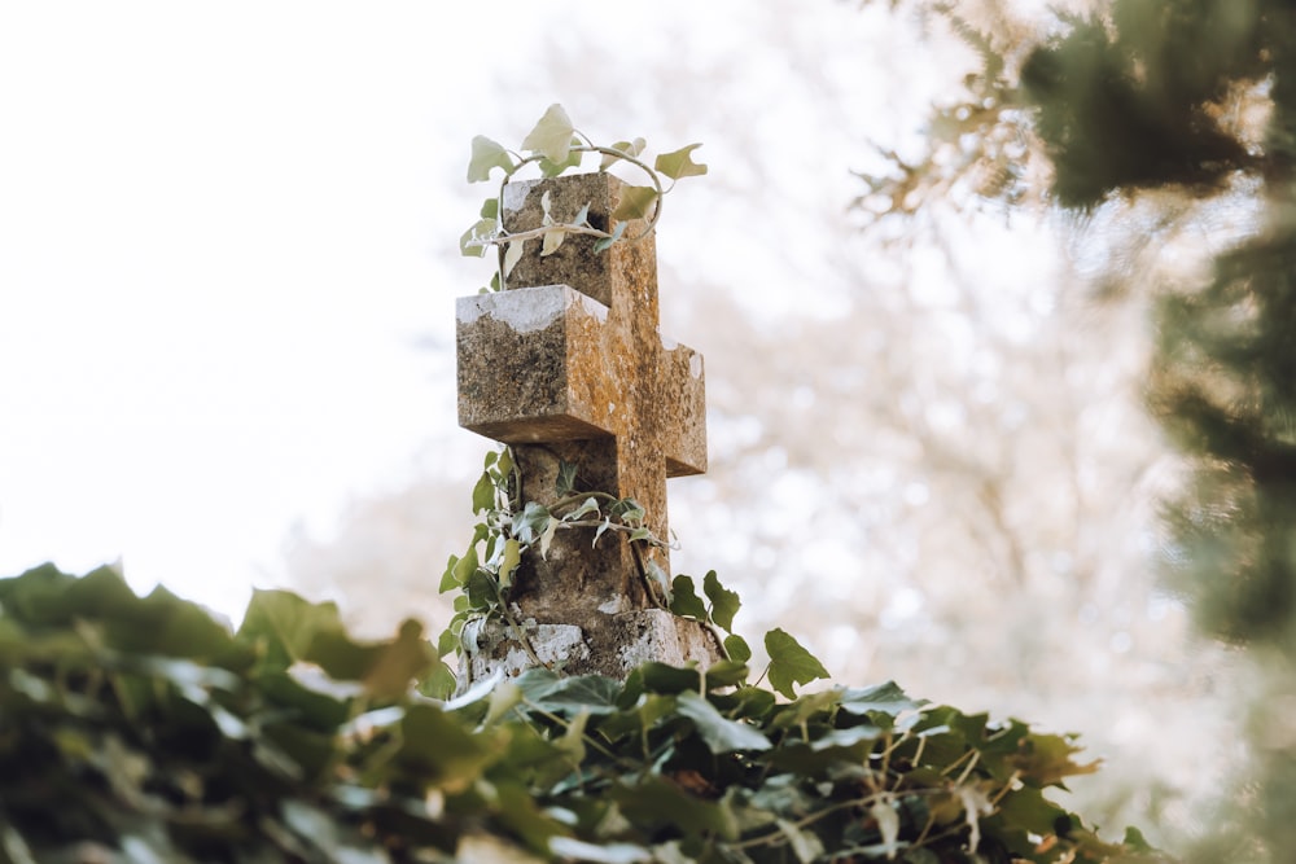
1. i need the depth for the cross vertical shaft
A) 6 feet
B) 14 feet
C) 9 feet
D) 4 feet
A
2. Which lies at the greater depth: the ivy leaf at column 879, row 700 or the stone monument base?
A) the stone monument base
B) the ivy leaf
A
